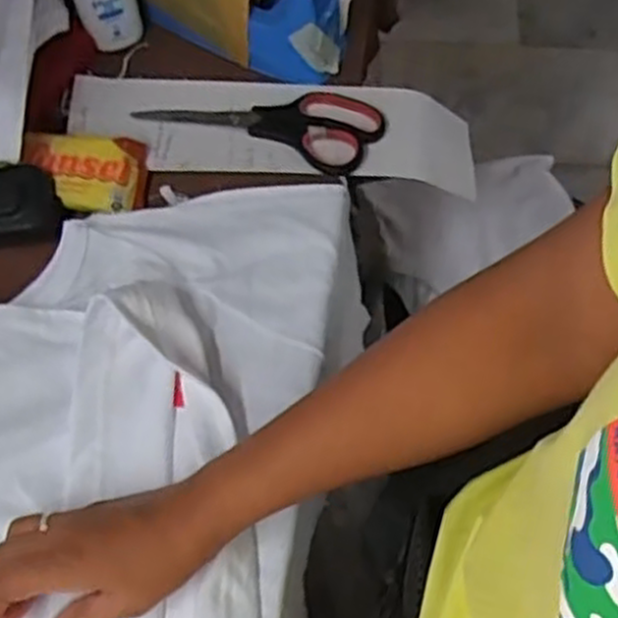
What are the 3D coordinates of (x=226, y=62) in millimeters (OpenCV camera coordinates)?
(-64, -191, 640)

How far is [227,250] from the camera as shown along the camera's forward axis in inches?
22.02

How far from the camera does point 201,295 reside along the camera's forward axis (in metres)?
0.540

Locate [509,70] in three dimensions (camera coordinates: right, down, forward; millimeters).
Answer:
(414, -486, 1655)

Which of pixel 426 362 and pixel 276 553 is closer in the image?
pixel 426 362

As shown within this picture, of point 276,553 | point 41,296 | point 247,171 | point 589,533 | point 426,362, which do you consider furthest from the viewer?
point 247,171

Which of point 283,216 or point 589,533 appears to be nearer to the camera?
point 589,533

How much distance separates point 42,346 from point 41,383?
2.5 centimetres

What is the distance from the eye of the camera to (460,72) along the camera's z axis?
1647 millimetres

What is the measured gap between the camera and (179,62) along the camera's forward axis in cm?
64.2

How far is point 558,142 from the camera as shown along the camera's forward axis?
1.581 meters

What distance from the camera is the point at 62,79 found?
2.033 feet

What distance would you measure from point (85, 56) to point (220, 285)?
0.227 meters

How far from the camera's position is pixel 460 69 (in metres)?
1.650

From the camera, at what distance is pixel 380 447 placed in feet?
1.303

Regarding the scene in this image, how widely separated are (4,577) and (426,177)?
0.397m

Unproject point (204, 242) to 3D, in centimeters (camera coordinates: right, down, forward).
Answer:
(-7.3, -4.6, 56.1)

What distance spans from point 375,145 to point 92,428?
0.953 feet

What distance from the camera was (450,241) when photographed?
0.907 meters

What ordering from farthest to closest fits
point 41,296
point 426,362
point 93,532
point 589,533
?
point 41,296 → point 93,532 → point 426,362 → point 589,533

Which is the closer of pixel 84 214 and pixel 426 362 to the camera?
pixel 426 362

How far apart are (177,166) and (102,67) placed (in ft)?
0.364

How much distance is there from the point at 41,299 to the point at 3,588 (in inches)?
7.84
